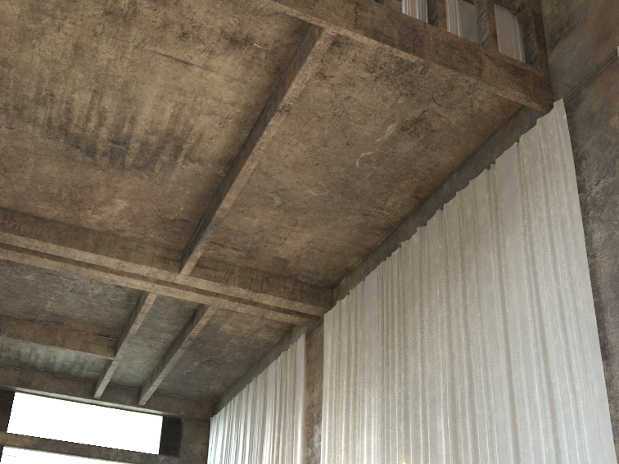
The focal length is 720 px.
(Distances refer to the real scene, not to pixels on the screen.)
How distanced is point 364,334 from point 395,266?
5.07ft

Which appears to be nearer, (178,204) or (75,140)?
(75,140)

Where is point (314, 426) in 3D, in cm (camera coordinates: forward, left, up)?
(1569, -13, -434)

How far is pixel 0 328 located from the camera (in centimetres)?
1848

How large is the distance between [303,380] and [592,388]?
9.08 meters

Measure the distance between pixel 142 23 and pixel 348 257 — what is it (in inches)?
271

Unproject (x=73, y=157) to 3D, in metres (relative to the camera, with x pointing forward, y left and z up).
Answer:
(13.01, 4.19, 1.30)

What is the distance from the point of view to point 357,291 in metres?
15.1

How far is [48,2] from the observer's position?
33.6 ft

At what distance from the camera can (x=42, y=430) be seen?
47.5 meters

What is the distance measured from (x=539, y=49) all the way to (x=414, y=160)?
8.56 feet

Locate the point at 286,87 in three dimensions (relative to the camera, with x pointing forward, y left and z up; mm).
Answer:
(10817, 329, 2056)

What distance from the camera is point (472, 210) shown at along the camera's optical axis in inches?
465

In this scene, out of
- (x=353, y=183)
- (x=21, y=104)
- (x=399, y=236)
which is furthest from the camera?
(x=399, y=236)

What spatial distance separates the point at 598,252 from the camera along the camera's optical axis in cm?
916

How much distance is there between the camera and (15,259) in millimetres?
14996

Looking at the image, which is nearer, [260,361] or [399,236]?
[399,236]

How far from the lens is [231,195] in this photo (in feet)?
42.3

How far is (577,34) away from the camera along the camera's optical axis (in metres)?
10.9

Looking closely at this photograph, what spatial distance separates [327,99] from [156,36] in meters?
2.72

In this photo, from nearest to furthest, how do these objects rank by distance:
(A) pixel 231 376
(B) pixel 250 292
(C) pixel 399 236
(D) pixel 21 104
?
1. (D) pixel 21 104
2. (C) pixel 399 236
3. (B) pixel 250 292
4. (A) pixel 231 376

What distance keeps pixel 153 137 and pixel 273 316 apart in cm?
592

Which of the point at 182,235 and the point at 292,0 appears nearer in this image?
the point at 292,0
